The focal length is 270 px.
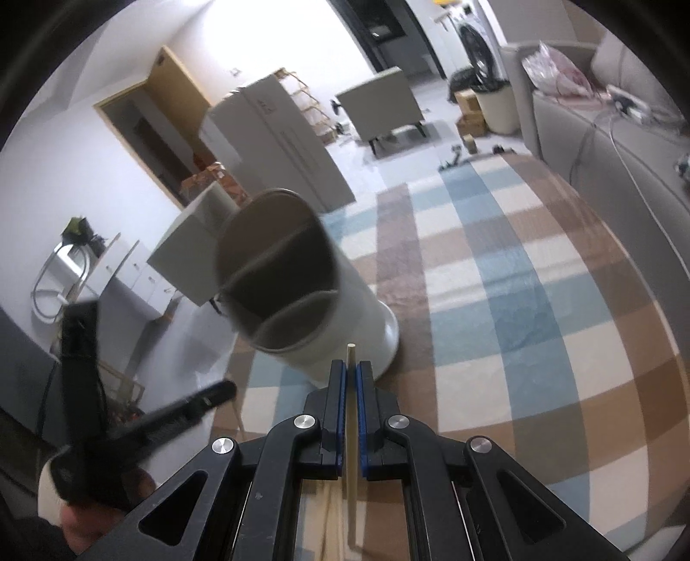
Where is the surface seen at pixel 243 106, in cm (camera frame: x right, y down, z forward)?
(-36.2, -64.9, 65.8)

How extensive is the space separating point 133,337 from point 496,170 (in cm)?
239.7

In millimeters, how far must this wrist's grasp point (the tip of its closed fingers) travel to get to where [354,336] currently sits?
81

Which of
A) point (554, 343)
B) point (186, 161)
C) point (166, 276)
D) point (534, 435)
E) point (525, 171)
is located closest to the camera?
point (534, 435)

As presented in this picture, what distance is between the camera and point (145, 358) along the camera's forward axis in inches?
58.94

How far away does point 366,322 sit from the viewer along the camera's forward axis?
0.219 m

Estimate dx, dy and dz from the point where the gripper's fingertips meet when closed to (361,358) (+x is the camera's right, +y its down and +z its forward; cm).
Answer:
(0.8, 1.3, 9.4)

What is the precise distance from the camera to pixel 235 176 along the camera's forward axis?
1.076 m

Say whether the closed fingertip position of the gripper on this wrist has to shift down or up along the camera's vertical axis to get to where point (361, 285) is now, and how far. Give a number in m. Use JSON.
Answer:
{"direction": "up", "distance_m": 0.049}

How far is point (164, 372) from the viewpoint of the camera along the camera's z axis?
4.028ft

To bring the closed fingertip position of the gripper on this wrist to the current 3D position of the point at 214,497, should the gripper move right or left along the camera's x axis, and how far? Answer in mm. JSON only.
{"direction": "left", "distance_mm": 35}

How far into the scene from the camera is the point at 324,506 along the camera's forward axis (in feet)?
0.638

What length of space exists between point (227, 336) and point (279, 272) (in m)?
1.005

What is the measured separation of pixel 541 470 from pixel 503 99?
4.794 ft

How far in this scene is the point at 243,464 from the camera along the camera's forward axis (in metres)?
0.063

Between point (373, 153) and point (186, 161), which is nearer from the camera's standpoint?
point (373, 153)

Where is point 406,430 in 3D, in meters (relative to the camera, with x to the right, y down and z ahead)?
(0.017, 0.040, 0.075)

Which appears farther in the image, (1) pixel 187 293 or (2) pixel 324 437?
(1) pixel 187 293

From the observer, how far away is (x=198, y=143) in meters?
2.281

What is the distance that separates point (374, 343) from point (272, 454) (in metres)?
0.173

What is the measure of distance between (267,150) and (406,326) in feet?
2.724

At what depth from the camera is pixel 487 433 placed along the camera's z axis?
17.6 cm

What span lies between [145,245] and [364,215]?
179.8 centimetres

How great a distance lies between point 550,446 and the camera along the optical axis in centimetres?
14.0

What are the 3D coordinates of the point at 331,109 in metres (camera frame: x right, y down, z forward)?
(-0.192, -1.888, 2.135)

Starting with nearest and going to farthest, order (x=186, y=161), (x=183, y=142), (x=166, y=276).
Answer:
(x=166, y=276) < (x=183, y=142) < (x=186, y=161)

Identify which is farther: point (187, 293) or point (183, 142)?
point (183, 142)
